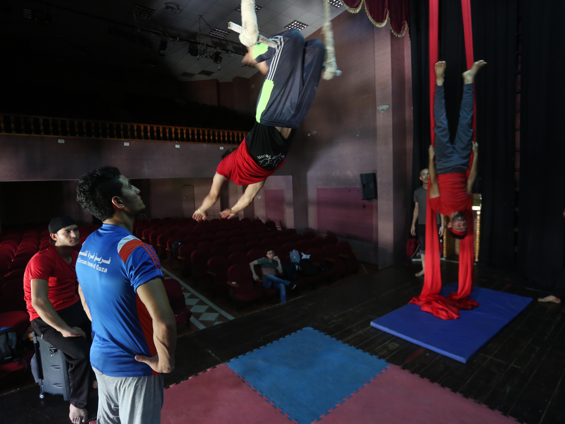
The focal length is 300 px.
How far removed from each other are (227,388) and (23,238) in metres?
7.85

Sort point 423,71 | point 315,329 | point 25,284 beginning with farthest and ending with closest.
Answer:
1. point 423,71
2. point 315,329
3. point 25,284

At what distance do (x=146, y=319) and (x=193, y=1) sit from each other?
771 cm

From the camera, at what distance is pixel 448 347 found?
2.70 meters

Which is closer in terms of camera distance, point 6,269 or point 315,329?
point 315,329

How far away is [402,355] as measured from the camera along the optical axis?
2.73m

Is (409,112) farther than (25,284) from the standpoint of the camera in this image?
Yes

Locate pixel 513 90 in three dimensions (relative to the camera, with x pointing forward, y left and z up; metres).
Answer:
(4.54, -3.64, 1.91)

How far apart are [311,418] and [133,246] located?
1.73m

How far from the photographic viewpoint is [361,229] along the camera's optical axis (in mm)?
7121

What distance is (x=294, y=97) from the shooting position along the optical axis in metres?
1.87

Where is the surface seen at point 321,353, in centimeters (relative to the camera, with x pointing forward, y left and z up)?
(279, -37, -134)

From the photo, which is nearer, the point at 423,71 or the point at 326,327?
the point at 326,327

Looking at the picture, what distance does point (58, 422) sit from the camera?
220 cm

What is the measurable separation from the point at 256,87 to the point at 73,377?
36.2 feet

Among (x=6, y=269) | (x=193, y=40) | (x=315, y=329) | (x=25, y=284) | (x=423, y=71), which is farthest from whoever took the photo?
(x=193, y=40)

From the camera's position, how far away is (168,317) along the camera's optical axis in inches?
46.2

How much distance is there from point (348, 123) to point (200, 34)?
16.0ft

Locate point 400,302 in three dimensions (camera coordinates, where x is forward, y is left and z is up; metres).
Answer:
(3.84, -1.55, -1.19)

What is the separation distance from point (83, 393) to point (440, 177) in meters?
3.73

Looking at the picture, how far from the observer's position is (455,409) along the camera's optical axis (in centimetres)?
206

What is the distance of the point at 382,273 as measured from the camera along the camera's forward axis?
5.00 meters

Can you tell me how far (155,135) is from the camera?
288 inches
